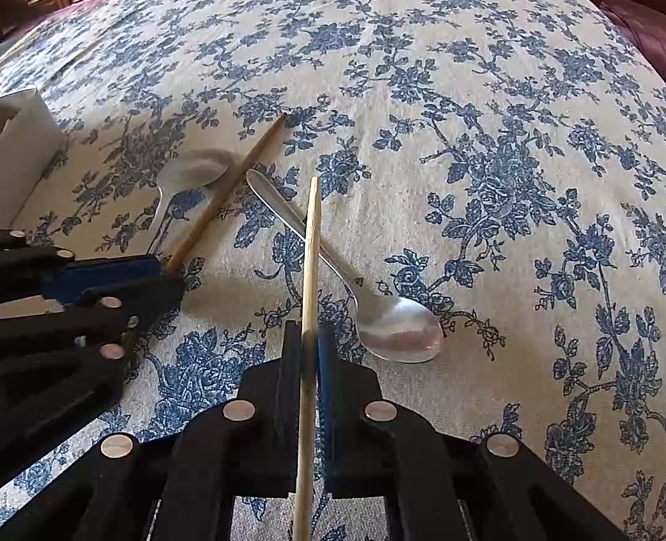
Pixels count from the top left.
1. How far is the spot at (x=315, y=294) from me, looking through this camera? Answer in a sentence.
It's about 13.6 centimetres away.
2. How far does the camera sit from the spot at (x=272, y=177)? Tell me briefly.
Maybe 21.2 centimetres.
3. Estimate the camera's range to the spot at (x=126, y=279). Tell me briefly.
Estimated at 15.2 centimetres.
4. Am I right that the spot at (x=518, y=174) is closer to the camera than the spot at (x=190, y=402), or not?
no
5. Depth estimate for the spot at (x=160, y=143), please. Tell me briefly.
24.1 centimetres, roughly.
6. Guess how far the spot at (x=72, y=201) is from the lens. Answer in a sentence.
It's about 21.9 centimetres away.
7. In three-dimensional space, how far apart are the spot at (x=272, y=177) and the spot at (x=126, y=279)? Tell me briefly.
Straight line: 9.9 centimetres.
